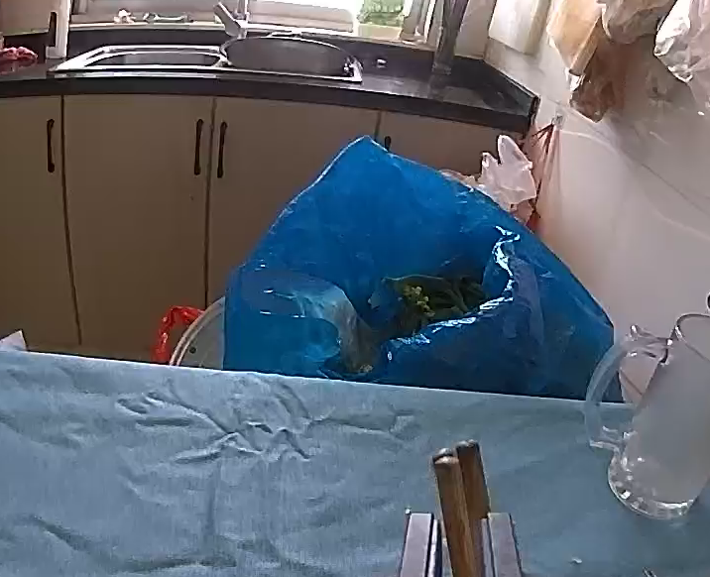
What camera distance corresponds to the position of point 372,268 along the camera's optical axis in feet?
2.492

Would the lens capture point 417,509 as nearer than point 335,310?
Yes

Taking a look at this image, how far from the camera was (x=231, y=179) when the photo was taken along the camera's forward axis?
4.508ft

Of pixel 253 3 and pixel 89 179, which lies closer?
pixel 89 179

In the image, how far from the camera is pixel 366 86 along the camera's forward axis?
4.415ft

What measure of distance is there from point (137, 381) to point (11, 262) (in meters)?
1.218

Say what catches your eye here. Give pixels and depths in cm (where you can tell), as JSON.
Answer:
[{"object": "chopsticks", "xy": [460, 554]}, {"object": "blue cloth", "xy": [70, 534], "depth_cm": 34.3}, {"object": "glass mug", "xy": [676, 425]}]

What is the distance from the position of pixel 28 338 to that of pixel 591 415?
1.582 meters

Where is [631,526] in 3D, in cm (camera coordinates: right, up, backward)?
(20.8, -18.0, -40.4)

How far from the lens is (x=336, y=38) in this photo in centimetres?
172.2

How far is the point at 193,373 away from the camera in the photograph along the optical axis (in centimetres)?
50.2

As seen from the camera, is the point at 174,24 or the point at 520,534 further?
the point at 174,24

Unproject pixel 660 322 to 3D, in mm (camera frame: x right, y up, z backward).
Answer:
(412, -39, -752)

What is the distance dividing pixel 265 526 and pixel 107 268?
1251 millimetres

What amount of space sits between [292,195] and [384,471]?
3.427 ft

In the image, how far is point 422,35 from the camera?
176.9 cm

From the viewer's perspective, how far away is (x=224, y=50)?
1.461 meters

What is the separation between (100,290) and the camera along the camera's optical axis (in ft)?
4.910
